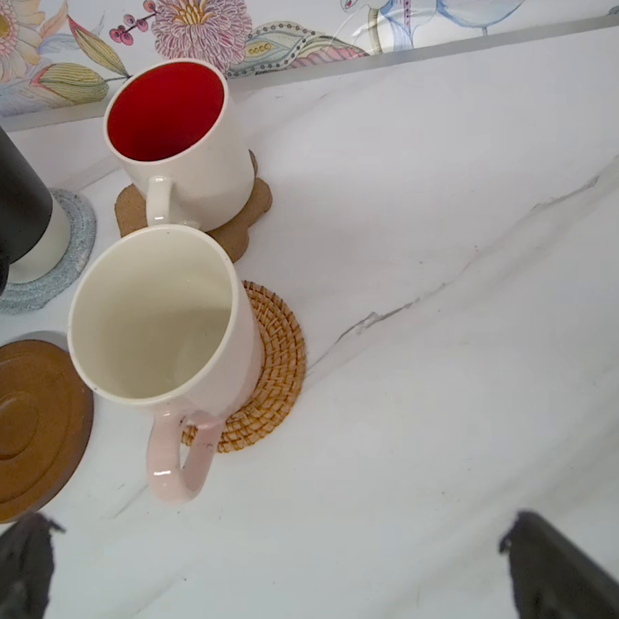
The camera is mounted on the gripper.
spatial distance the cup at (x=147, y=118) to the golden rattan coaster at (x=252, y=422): 20.9 centimeters
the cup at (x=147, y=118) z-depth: 33.0 centimeters
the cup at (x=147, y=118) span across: 7.4 centimeters
